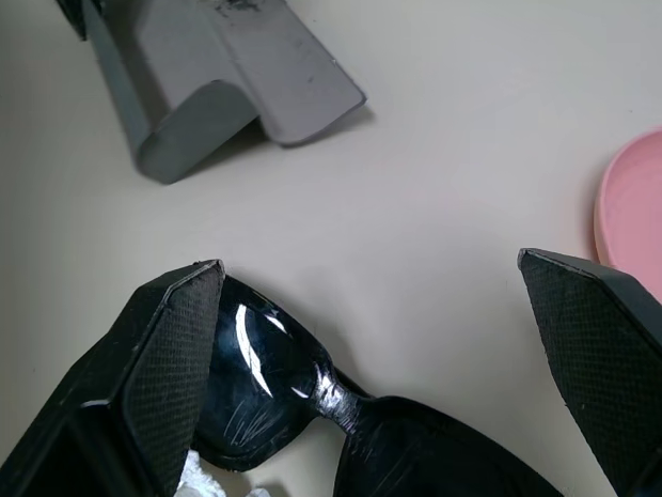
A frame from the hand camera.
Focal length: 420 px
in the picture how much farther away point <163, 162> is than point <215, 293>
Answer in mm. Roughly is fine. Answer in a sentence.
The depth of point <163, 162> exceeds that of point <215, 293> by 91 mm.

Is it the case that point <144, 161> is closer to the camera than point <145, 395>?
No

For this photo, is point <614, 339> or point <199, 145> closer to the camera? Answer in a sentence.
Out of point <614, 339> and point <199, 145>, closest to the camera is point <614, 339>.

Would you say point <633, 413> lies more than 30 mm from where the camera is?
Yes

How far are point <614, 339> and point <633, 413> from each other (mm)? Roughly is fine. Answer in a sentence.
In the real scene, point <614, 339> and point <633, 413> are separated by 11 mm, point to point.

